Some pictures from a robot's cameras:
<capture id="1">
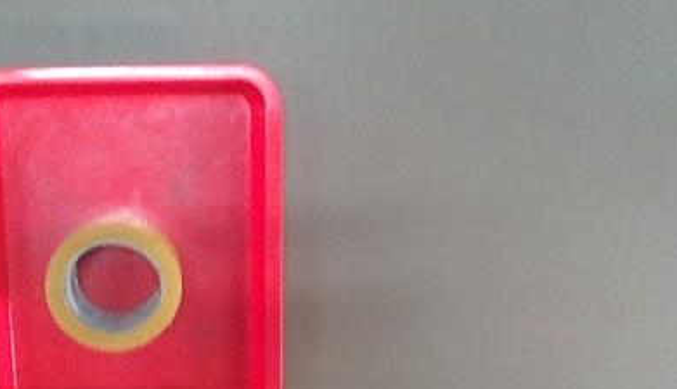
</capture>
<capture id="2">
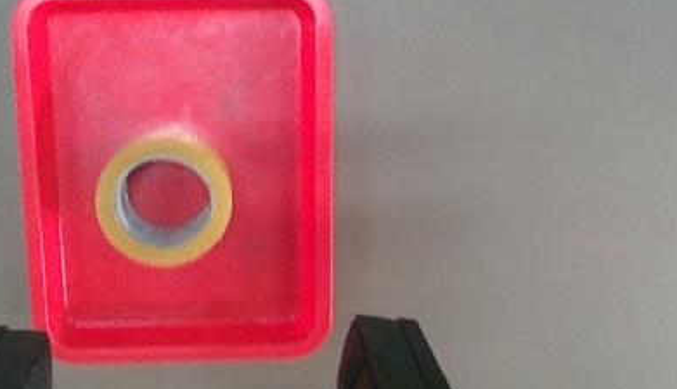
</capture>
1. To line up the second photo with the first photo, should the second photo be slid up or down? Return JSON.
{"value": "down"}
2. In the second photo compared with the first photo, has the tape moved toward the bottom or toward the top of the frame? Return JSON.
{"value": "toward the top"}
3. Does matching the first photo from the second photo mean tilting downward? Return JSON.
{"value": "no"}
